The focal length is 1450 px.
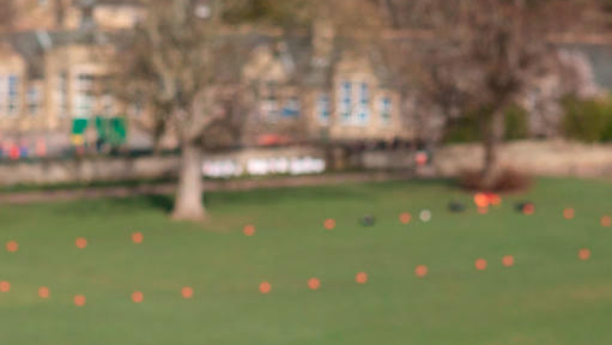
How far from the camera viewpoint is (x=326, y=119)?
67598mm

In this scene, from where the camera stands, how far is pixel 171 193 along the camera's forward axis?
170 ft

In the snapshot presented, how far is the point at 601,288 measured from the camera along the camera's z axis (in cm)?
3509

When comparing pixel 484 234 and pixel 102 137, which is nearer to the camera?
pixel 484 234

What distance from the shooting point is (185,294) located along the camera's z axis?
33.7 metres

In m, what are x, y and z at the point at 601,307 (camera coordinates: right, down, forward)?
(6.41, 2.94, 32.33)

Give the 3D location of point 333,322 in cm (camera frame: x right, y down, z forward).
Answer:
(56, 312, 3029)

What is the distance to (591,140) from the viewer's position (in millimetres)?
63507

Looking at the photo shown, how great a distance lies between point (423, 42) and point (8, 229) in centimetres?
1956

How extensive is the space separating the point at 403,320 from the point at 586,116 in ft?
113

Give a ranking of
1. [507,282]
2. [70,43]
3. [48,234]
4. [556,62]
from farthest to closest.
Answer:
[70,43]
[556,62]
[48,234]
[507,282]

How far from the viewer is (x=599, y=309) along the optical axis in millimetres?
32003

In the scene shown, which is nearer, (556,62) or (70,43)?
(556,62)

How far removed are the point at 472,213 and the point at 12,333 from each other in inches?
918

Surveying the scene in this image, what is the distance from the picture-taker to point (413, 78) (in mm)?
54442

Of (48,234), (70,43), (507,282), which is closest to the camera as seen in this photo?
(507,282)

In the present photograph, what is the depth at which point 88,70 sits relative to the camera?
69417mm

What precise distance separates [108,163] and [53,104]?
18025 mm

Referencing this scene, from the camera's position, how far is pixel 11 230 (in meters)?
43.3

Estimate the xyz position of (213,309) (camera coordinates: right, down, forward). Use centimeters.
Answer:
(-202, 300, 3172)

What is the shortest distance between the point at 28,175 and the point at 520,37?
1854 cm

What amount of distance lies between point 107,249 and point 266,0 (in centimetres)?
1209
